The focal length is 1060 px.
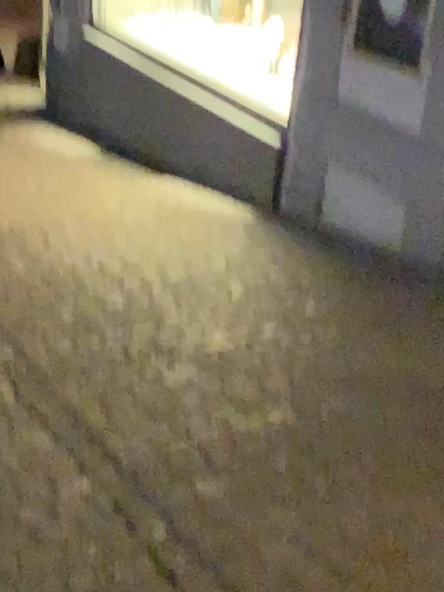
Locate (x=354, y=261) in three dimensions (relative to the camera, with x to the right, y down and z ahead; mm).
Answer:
(483, -124, 3974)

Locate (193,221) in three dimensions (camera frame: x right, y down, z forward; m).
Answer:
(-0.12, -0.30, 4.31)

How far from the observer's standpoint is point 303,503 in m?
2.55

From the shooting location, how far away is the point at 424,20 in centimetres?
400

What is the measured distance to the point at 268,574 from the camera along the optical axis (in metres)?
2.25

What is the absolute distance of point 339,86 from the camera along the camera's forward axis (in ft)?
15.1

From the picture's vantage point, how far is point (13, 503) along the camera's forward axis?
8.05 feet

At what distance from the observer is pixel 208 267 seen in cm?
377

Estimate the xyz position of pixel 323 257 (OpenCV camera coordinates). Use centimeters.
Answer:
(38, -14, 400)

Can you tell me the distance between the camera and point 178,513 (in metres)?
2.47

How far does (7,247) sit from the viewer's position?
3978 mm

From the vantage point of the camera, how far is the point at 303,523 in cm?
246
